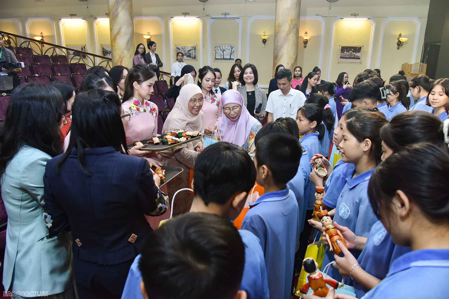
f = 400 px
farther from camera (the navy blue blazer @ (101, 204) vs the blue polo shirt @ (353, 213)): The blue polo shirt
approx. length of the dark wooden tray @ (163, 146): 0.5 meters
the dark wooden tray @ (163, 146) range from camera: 2.5 meters
